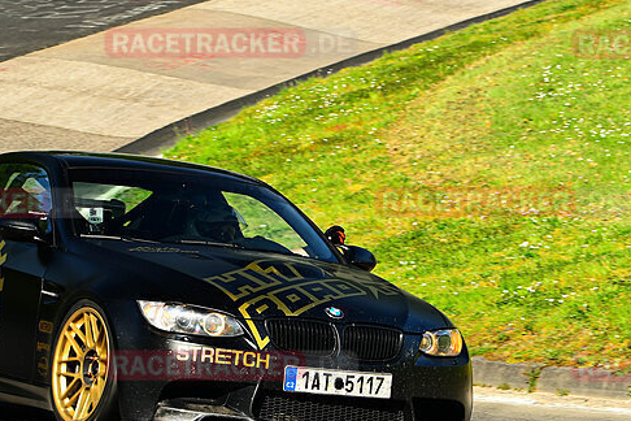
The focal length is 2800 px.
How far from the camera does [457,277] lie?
24.7m

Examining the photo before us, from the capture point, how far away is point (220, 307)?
13442 millimetres

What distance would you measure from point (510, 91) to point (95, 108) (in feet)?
19.7

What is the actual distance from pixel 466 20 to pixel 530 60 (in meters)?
8.52

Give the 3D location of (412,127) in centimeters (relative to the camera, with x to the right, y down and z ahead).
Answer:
(115, -98, 3346)

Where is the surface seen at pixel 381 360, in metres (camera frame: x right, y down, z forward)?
(0.32, 0.74, 13.85)

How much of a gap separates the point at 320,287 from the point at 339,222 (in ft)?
47.2

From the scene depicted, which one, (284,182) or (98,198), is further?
(284,182)

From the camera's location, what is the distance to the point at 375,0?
4786 cm

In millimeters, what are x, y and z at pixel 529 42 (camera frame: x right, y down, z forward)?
(2975, -2343, 39125)

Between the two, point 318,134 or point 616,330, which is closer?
point 616,330

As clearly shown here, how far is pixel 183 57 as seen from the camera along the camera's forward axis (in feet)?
140

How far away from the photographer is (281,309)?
13.6 metres

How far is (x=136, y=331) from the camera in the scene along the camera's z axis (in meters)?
13.2

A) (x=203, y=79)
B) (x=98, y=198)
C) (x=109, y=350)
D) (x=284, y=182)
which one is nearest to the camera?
(x=109, y=350)

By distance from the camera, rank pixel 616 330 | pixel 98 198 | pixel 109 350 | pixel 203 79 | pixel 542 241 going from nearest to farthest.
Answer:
1. pixel 109 350
2. pixel 98 198
3. pixel 616 330
4. pixel 542 241
5. pixel 203 79

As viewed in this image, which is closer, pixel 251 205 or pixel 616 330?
pixel 251 205

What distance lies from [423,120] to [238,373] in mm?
20757

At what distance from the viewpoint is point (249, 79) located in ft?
132

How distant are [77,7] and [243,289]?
35.2m

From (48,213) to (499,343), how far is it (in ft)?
22.0

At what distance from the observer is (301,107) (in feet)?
121

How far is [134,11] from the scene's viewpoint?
47243mm
